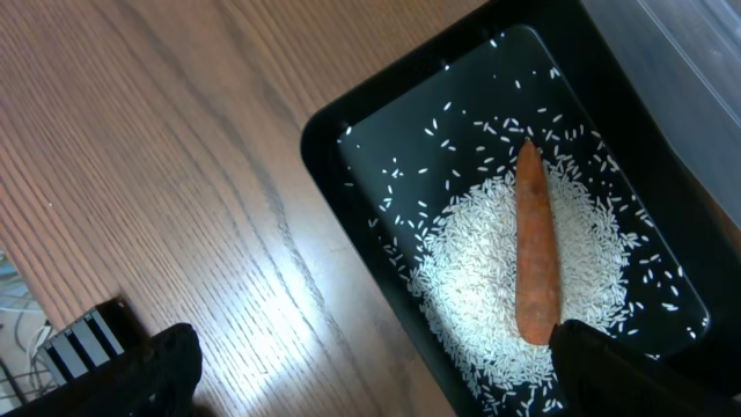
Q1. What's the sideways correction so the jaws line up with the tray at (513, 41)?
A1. right 9.4 cm

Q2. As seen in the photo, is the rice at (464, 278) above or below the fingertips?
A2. above

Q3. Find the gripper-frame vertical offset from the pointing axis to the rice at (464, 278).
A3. down 8.5 cm

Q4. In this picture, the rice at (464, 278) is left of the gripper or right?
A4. right

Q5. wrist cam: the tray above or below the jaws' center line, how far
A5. up 6.3 cm

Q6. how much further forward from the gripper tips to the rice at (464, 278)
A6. 14.1 cm

